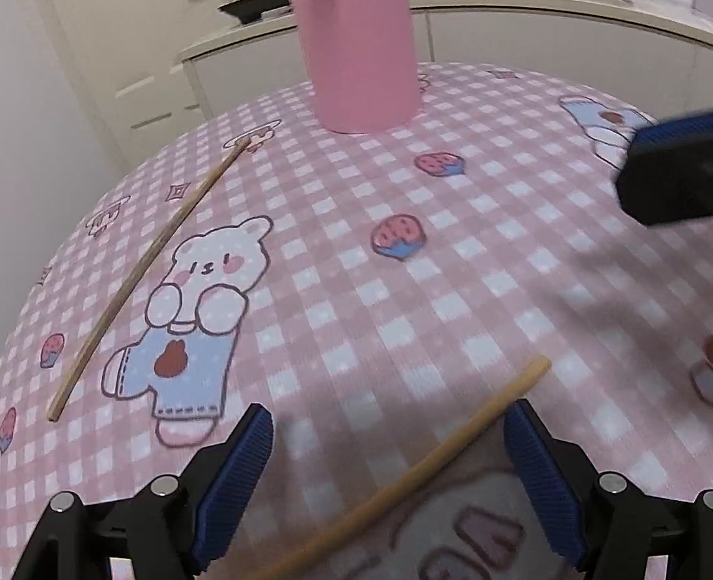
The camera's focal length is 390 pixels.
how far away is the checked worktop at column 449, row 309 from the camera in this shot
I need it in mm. The camera is 150mm from the checked worktop at column 449, row 309.
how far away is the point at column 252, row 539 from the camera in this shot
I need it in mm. The camera is 107mm from the point at column 252, row 539.
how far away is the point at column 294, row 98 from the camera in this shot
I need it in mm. The camera is 350mm from the point at column 294, row 98.
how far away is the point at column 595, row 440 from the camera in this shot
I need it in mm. The camera is 102mm from the point at column 595, row 440.
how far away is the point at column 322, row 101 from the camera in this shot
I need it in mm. The camera is 264mm from the point at column 322, row 101.
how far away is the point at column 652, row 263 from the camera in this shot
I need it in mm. The camera is 139mm from the point at column 652, row 263.
